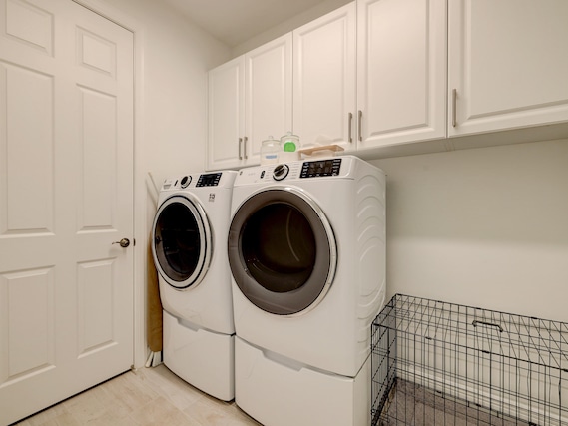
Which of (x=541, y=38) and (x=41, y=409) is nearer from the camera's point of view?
(x=541, y=38)

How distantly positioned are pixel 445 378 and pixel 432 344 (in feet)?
0.64

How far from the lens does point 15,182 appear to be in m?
1.30

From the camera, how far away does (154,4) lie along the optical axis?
1890mm

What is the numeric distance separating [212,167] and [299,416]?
5.75 ft

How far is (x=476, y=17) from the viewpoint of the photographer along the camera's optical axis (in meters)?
1.18

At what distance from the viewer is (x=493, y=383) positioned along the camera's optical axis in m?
1.49

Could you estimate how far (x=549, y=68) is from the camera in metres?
1.07

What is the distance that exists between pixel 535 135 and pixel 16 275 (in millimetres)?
2596

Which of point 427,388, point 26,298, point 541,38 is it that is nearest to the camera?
point 541,38

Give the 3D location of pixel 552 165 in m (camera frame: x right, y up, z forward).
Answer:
(1.28, 0.23, 1.35)

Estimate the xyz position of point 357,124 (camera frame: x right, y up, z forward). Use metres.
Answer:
(0.40, 0.49, 1.49)

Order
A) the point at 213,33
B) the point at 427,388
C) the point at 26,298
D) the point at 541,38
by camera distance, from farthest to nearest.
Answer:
the point at 213,33
the point at 427,388
the point at 26,298
the point at 541,38

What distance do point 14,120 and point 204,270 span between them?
123 cm

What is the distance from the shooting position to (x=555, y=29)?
1065 mm

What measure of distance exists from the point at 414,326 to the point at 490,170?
0.99 meters

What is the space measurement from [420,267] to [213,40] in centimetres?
244

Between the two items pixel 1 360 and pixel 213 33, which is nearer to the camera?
pixel 1 360

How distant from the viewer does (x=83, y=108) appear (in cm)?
154

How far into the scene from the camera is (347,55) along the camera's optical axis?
1504 mm

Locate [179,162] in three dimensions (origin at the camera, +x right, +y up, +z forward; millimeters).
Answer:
(-824, 399, 2059)

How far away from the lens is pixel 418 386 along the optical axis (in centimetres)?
164

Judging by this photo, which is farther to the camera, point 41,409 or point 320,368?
point 41,409
